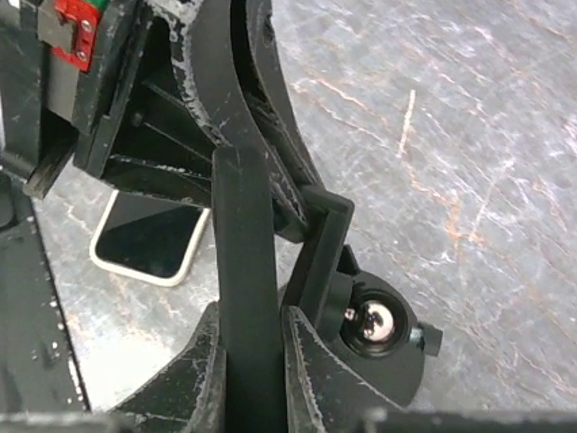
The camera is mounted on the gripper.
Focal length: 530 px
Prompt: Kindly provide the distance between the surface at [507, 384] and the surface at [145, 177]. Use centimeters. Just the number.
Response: 30.4

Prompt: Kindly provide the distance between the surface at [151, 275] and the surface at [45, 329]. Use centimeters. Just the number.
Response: 8.7

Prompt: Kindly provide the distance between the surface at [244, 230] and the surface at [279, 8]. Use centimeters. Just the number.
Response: 44.0

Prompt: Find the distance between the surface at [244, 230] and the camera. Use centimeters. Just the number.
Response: 11.4

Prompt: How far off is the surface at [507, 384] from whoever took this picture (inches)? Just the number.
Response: 14.5

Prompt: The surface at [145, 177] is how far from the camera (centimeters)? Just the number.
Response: 18.2

